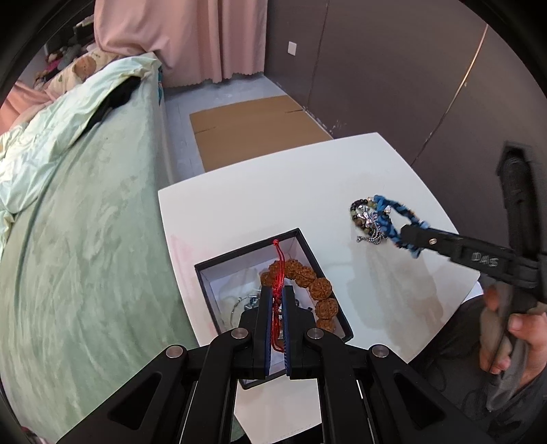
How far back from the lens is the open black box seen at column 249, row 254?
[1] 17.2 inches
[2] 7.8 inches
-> 2
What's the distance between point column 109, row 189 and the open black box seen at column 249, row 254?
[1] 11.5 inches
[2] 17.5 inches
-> 1
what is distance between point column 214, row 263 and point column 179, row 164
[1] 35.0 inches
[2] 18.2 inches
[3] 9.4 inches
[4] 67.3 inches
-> 1
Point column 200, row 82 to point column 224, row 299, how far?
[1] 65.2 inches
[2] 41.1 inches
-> 1
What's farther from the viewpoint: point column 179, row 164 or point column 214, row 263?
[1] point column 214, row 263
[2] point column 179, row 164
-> 2
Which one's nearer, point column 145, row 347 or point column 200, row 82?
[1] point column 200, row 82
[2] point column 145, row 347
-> 2
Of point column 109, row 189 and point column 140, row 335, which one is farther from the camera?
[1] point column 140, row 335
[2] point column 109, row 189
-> 2
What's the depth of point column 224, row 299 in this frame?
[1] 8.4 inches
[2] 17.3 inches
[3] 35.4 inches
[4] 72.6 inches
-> 1
